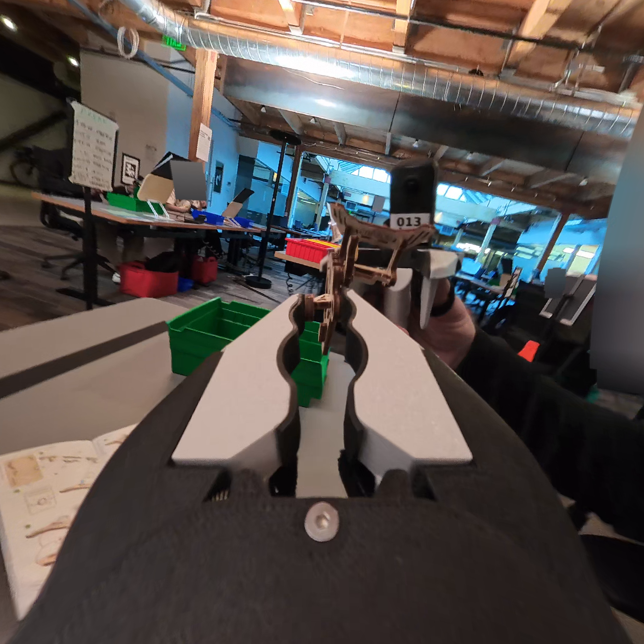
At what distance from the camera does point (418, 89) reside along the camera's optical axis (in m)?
3.164

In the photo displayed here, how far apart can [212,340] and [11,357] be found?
0.325 m

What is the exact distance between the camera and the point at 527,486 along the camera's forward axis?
0.187 ft

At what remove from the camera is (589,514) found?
54.6cm

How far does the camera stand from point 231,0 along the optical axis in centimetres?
347.2

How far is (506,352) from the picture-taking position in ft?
1.089

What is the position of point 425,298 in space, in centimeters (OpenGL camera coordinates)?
(7.6, 1.7, -20.8)

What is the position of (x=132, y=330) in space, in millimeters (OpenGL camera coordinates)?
(-427, -20, -650)

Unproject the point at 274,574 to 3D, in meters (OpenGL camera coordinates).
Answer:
(-0.007, -0.038, -0.043)

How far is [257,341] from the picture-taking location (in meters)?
0.098

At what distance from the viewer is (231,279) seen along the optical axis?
4.066 m

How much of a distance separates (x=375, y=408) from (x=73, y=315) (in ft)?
2.668

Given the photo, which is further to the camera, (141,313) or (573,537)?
(141,313)

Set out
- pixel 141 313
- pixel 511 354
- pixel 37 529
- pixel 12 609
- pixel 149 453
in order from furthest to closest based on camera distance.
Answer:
pixel 141 313 → pixel 511 354 → pixel 37 529 → pixel 12 609 → pixel 149 453

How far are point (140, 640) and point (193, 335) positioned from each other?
496mm

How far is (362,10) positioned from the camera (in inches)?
101.94

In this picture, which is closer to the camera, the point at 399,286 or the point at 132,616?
the point at 132,616

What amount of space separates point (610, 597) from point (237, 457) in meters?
0.317

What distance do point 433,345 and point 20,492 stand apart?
422 millimetres

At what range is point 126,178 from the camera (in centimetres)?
317.4

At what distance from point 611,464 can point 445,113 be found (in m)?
4.453

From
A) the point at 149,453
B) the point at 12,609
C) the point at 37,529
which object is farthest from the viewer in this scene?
the point at 37,529
